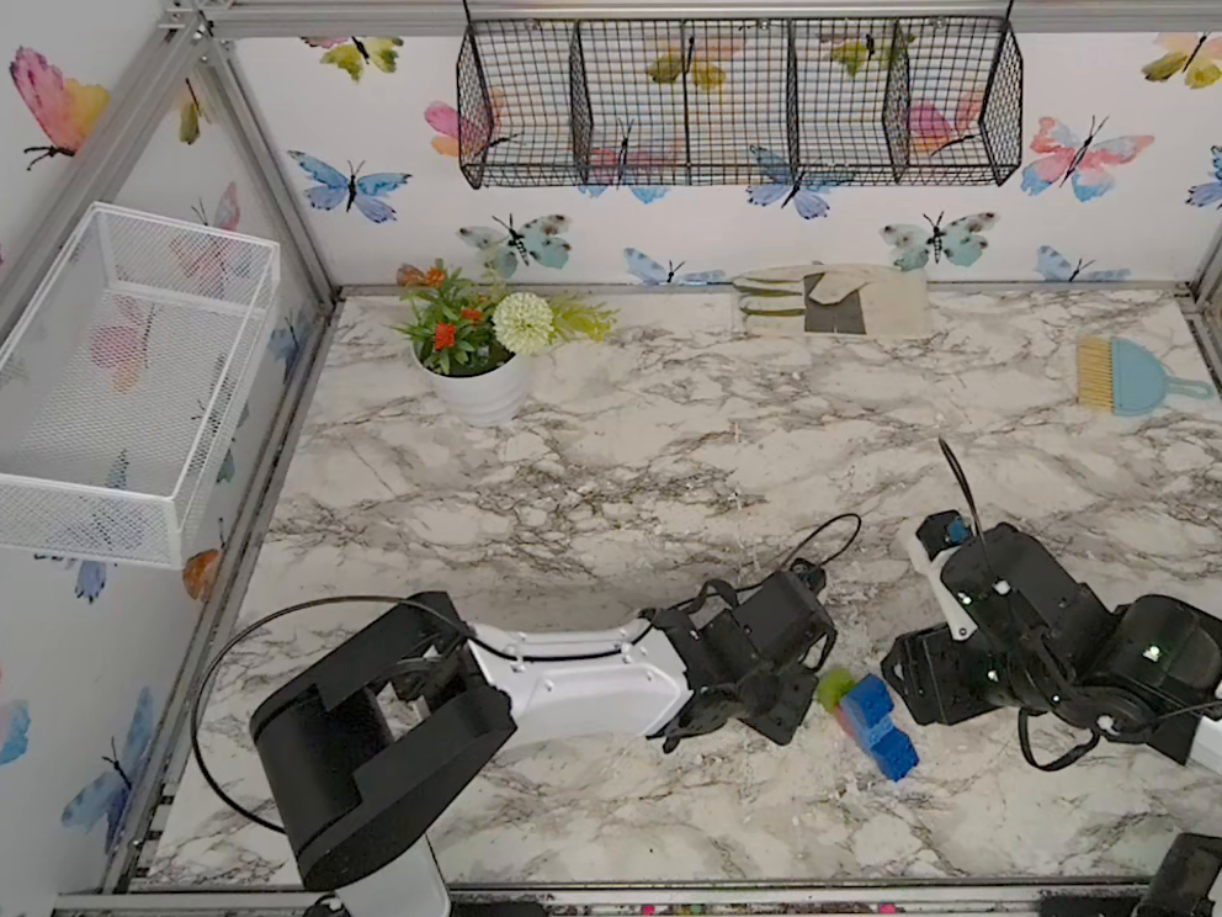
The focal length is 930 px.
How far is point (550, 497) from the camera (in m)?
1.03
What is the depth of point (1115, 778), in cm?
84.3
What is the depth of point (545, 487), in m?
1.04
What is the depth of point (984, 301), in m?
1.23
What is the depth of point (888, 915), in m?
0.78
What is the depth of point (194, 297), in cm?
83.0
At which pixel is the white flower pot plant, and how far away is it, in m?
(472, 340), 0.987 m
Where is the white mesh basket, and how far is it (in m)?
(127, 369), 0.894 m
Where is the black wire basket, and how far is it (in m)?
(621, 81), 0.992 m
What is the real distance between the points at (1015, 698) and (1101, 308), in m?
0.73
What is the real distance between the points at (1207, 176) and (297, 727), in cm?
112.8
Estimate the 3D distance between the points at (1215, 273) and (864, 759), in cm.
81.1
